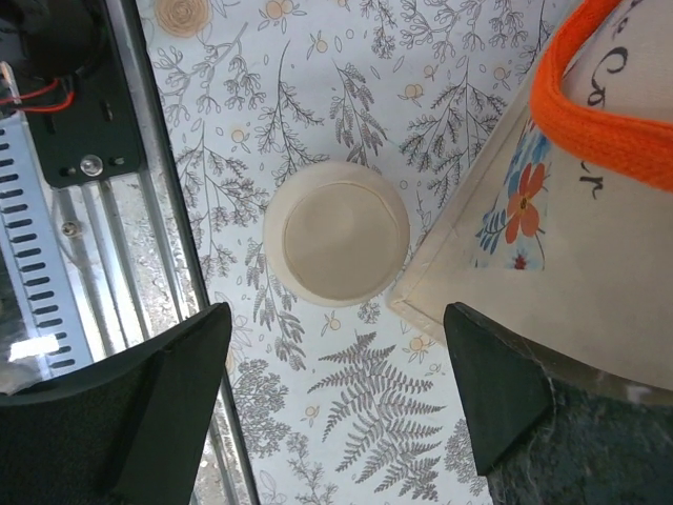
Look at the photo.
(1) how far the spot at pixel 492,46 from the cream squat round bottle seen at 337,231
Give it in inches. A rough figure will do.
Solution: 9 inches.
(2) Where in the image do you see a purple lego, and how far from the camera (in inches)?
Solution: This image doesn't seem to have a purple lego in it.
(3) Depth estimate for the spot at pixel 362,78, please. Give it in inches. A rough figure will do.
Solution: 12 inches.
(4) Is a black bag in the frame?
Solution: No.
